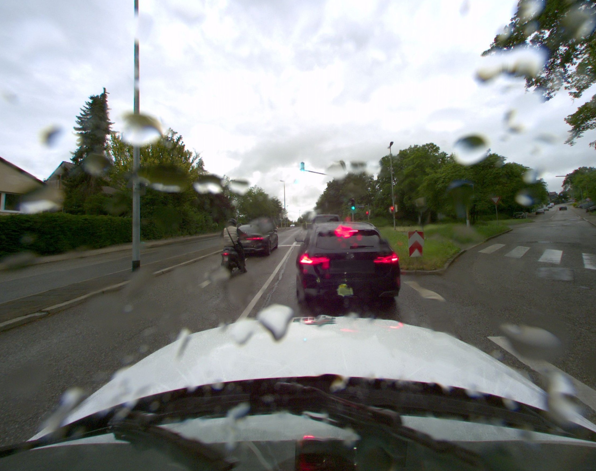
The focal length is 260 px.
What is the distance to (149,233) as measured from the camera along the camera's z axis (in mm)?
24102

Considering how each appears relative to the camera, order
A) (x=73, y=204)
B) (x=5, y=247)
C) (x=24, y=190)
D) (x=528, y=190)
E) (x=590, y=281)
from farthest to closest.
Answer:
(x=528, y=190), (x=73, y=204), (x=24, y=190), (x=5, y=247), (x=590, y=281)

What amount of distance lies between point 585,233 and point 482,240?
770cm

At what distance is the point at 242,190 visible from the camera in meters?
71.8

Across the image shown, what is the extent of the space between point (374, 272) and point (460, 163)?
18.0 metres

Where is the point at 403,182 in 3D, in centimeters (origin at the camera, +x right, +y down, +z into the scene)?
(1866, -925, 4418)

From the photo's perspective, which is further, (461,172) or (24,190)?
(24,190)

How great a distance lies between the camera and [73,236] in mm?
16575

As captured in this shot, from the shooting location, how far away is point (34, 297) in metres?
5.65

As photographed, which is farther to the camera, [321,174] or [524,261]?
[321,174]

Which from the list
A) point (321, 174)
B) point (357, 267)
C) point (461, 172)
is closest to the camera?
point (357, 267)

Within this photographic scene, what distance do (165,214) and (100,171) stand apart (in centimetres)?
758

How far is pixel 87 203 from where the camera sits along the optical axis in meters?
24.1

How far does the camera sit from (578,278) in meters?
5.76

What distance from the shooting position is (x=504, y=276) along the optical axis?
20.4ft

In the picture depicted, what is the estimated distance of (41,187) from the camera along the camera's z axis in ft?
72.2

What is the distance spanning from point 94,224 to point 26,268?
7.02m

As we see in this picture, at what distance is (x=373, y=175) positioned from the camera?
5914 centimetres

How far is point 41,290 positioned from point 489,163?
24436 millimetres

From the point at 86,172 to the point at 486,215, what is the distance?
65382 mm

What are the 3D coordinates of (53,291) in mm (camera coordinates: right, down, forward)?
(-5332, 1193, 6092)

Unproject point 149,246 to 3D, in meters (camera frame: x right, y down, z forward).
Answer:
(-11.42, 0.77, 20.92)

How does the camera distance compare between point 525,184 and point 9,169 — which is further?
point 525,184
